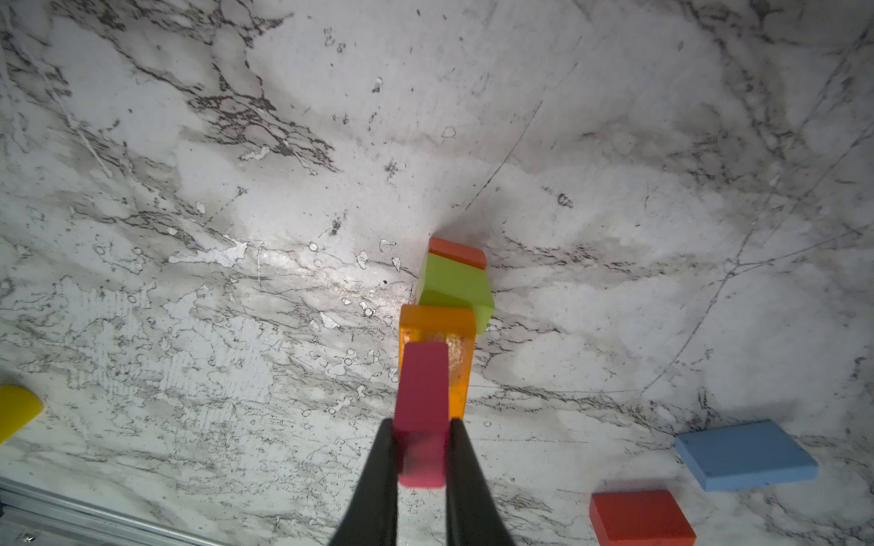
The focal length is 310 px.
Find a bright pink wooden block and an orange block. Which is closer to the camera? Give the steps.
Bright pink wooden block: pixel (423, 387), depth ≈ 9.0 cm
Orange block: pixel (453, 251), depth ≈ 15.2 cm
Comparison: 9.0 < 15.2
Answer: bright pink wooden block
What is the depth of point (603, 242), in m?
0.157
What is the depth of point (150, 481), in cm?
26.7
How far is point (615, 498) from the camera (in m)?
0.243
